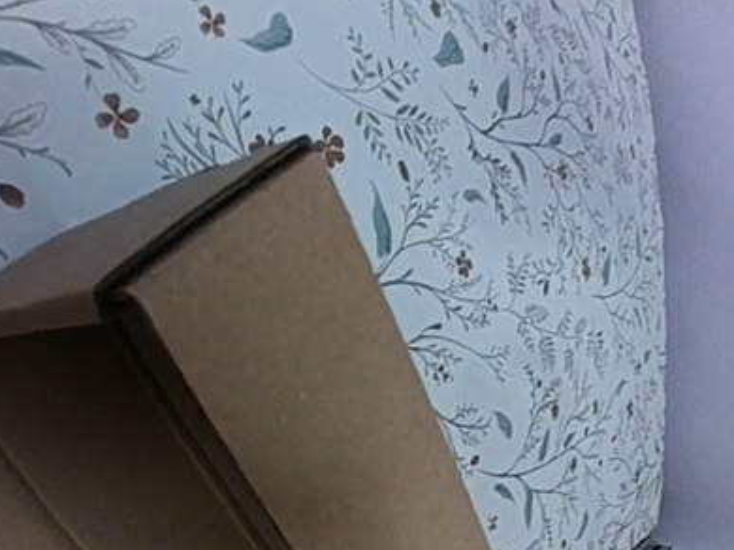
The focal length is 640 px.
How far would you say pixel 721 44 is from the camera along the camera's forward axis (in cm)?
68.8

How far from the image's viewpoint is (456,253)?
0.314m

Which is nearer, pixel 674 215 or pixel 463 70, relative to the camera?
pixel 463 70

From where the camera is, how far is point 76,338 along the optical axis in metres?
0.158

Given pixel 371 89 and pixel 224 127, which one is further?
pixel 371 89

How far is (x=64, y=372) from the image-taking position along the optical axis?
155 mm

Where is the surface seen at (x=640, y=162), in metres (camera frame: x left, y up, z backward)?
(-0.282, 0.117, -0.616)

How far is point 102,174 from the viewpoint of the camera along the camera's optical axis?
0.563ft

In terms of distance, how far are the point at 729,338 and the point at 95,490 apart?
701 mm

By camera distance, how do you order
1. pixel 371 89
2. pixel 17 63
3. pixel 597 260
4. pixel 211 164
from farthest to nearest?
pixel 597 260 > pixel 371 89 > pixel 211 164 > pixel 17 63

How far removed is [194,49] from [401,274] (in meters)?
0.129

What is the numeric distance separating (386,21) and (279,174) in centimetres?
21.6

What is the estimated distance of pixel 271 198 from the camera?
0.095 meters

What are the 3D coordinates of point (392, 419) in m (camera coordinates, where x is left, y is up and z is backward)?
(-0.005, -0.026, -0.113)

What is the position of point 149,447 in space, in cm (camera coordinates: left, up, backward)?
(6.3, -5.0, -17.3)

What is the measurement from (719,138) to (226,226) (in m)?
0.761

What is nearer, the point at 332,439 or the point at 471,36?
the point at 332,439

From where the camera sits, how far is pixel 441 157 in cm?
31.0

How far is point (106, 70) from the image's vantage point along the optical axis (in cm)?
17.4

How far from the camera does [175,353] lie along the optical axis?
0.079 m

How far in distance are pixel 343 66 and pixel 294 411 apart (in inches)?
7.70

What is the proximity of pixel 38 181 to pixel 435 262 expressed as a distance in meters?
0.188

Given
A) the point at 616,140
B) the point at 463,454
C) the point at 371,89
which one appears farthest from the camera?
the point at 616,140
